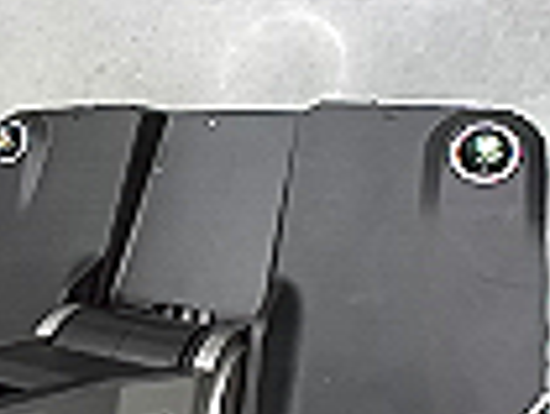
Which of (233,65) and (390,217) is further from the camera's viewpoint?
(233,65)

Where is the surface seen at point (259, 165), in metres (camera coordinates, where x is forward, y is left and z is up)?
(0.535, 0.018, 0.047)

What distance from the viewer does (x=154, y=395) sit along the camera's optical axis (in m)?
0.297

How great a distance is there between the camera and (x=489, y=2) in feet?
2.445

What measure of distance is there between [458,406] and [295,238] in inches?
7.51

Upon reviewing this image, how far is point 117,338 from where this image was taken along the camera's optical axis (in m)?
0.373

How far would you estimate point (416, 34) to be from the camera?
0.768 meters

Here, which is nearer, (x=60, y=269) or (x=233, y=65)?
(x=60, y=269)

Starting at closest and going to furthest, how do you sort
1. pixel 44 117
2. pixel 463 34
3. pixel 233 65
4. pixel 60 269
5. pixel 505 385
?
pixel 505 385 → pixel 60 269 → pixel 44 117 → pixel 463 34 → pixel 233 65

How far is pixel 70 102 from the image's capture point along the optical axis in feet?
3.076

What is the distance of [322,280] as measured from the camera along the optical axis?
424 mm

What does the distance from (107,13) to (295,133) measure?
2.058ft

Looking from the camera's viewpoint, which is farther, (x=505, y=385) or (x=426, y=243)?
(x=426, y=243)

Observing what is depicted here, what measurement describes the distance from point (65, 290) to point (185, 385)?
0.780 feet

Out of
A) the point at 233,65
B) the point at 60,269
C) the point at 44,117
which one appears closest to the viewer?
the point at 60,269

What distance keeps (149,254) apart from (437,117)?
33.0 centimetres

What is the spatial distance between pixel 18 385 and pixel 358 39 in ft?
2.319

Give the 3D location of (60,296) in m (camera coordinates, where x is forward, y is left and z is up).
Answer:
(0.499, 0.232, -0.096)

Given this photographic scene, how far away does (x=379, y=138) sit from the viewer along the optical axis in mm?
457

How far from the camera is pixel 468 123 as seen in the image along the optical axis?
1.417 feet

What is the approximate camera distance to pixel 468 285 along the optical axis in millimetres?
398

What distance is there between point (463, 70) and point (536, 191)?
38.9cm

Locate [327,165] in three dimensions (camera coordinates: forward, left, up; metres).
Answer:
(0.463, -0.050, 0.041)
